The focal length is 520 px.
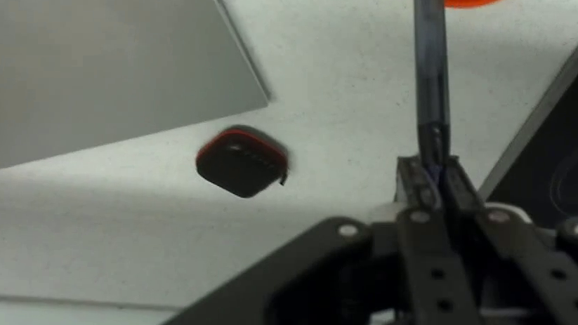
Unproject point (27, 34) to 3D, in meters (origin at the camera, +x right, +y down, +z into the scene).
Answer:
(-0.193, -0.096, 0.396)

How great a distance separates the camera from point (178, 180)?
554mm

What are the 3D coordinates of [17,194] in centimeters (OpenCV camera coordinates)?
(-28.6, 3.2, 57.8)

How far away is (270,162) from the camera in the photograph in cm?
49.0

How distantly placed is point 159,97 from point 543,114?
0.344m

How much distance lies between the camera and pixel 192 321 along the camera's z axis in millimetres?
96

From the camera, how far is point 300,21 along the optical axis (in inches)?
15.69

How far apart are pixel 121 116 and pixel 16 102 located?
84 mm

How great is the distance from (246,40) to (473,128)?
233mm

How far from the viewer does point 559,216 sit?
57.8 cm

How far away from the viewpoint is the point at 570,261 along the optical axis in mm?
99

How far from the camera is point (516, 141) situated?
0.493m

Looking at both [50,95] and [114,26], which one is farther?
[50,95]

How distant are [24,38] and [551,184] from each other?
0.510 meters

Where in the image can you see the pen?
[430,38]

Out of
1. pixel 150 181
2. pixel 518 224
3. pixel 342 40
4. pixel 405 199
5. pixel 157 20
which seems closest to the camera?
pixel 518 224

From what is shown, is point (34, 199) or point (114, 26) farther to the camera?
point (34, 199)

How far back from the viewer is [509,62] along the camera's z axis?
420 mm
